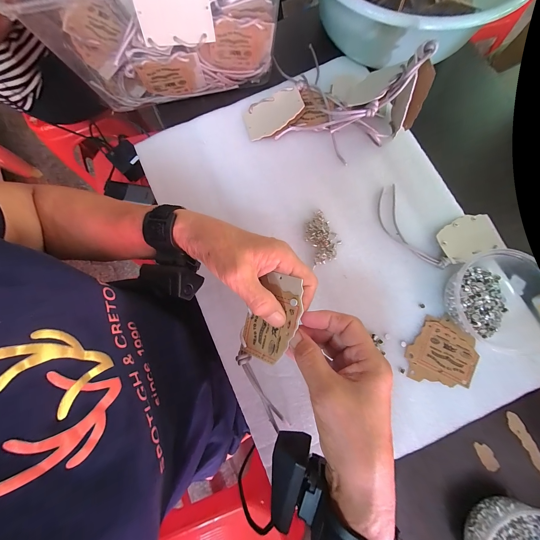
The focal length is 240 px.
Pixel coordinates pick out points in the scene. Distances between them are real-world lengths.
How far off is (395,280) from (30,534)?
1.148 ft

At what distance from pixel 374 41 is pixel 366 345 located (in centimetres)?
39.7

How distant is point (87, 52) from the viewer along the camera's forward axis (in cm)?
31.8

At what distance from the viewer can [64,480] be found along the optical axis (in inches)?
5.06

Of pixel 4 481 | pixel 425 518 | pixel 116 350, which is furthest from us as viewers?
pixel 425 518

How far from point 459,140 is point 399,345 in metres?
0.445

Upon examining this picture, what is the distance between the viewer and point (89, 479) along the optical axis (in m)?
0.135

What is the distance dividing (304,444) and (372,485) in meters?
0.066

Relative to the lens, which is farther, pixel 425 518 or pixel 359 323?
pixel 425 518

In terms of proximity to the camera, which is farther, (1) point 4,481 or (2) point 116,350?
(2) point 116,350

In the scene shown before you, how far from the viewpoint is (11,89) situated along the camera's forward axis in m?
0.602

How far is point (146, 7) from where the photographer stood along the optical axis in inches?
10.54

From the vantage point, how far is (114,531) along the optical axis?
130 mm

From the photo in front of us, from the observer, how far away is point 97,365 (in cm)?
17.1

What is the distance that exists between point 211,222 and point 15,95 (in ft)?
2.726

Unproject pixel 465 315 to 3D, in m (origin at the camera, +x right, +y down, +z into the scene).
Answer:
(0.225, 0.052, 0.271)

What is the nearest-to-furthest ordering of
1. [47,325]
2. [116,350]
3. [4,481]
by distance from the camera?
[4,481], [47,325], [116,350]

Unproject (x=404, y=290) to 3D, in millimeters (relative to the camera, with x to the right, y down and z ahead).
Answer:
(171, 26, 299)

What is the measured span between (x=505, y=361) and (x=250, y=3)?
525mm

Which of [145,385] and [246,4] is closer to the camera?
[145,385]

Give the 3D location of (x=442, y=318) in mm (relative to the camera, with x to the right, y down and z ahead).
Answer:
(214, 61, 293)

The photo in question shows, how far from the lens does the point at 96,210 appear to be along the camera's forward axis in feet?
0.807

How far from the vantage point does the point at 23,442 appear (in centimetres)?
12.7
